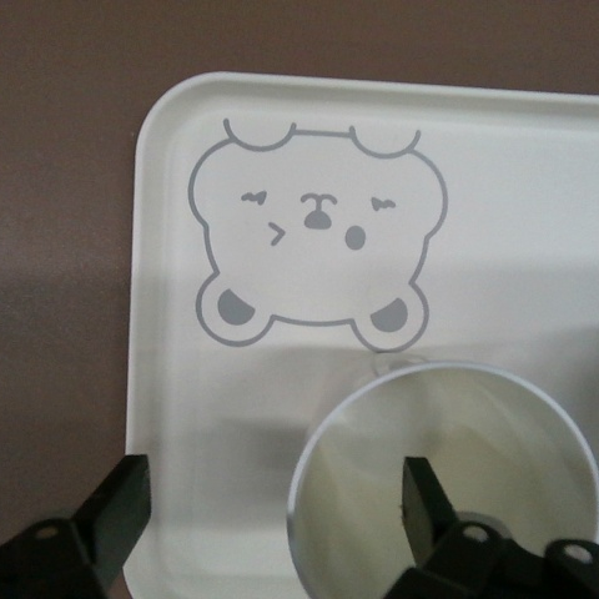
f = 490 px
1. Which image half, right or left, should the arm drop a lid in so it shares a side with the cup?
Right
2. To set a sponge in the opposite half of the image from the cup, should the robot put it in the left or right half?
Left
